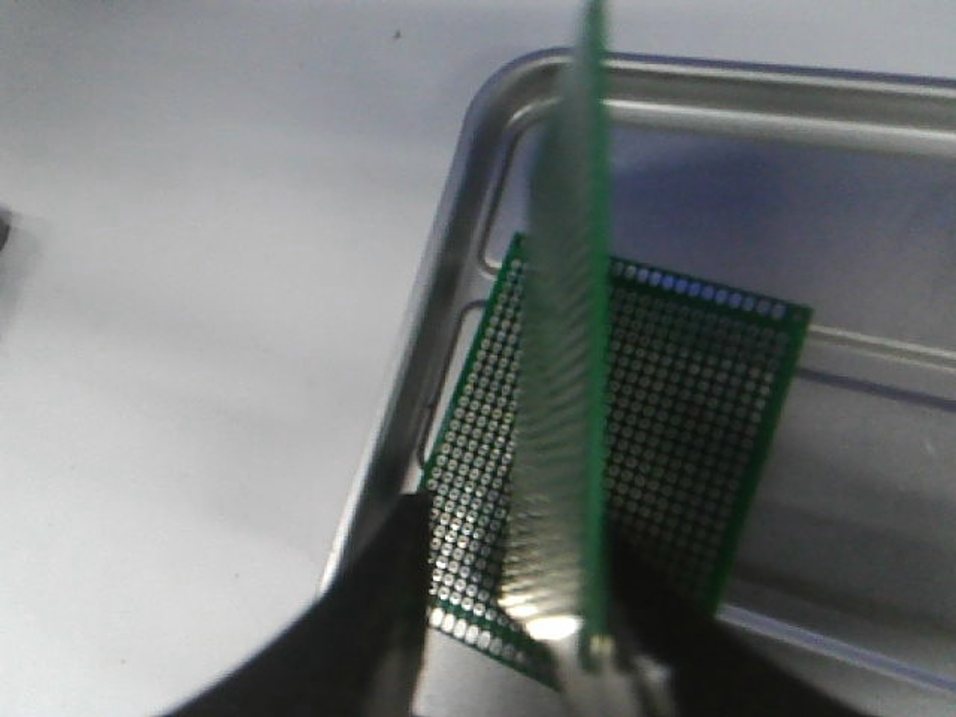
Question: How far are the tips of the gripper jaws from the silver tray at pixel 795,185? Answer in a sentence.
Answer: The gap is 9.0 centimeters.

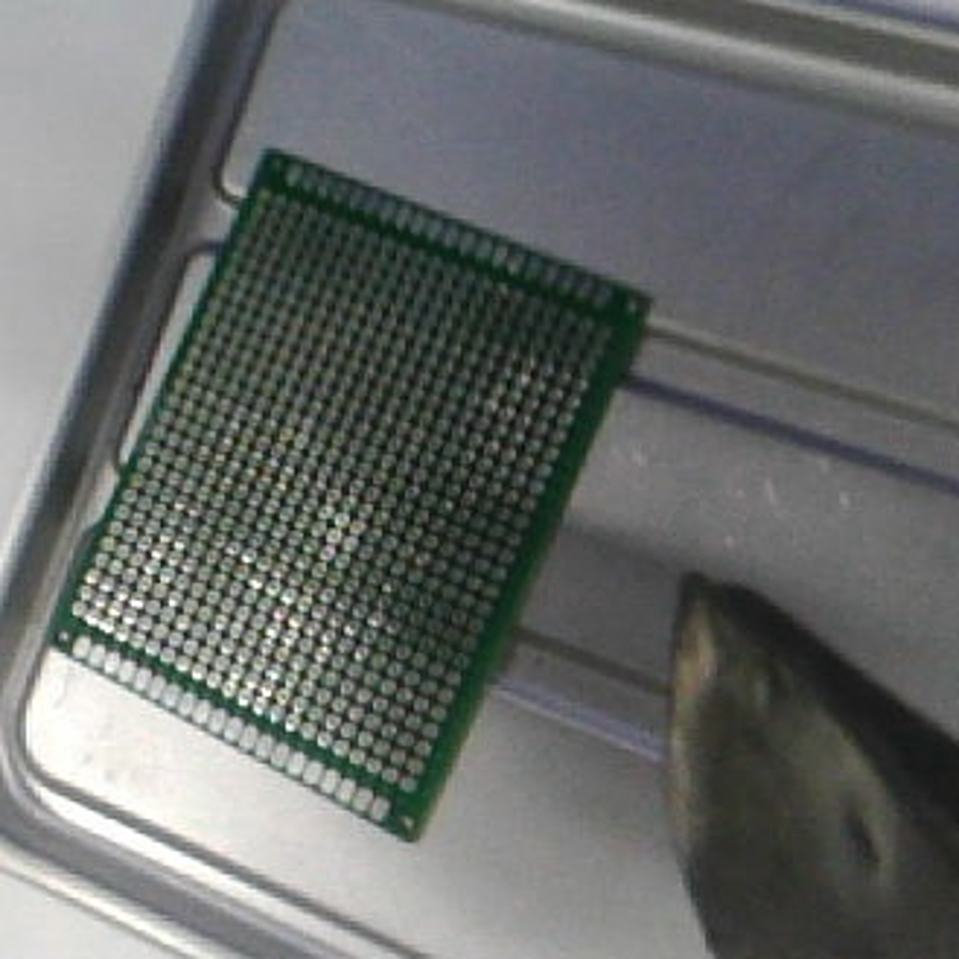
Question: How far are the tips of the gripper jaws from the silver tray at pixel 910,409? Answer in a sentence.
Answer: The gap is 10.8 centimeters.

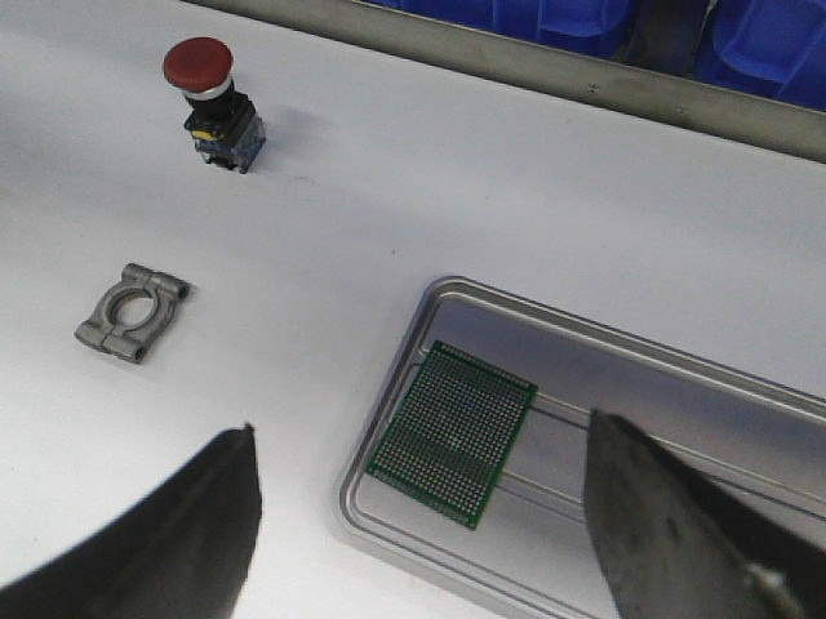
Question: How far are the tips of the gripper jaws from the silver tray at pixel 753,432? Answer in a sentence.
Answer: The gap is 26.1 centimeters.

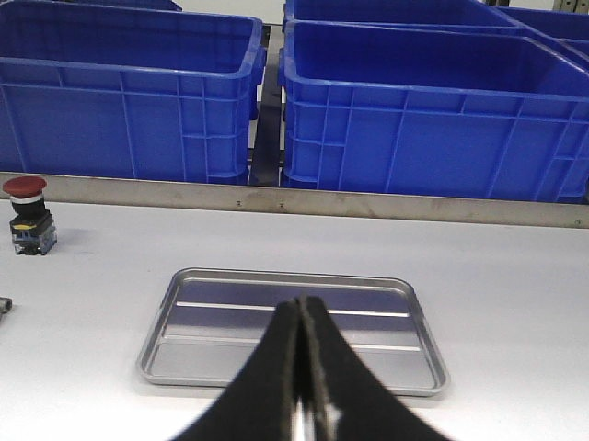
Question: How far are the tips of the gripper jaws from the silver tray at pixel 213,316? Answer in a sentence.
Answer: The gap is 30.4 centimeters.

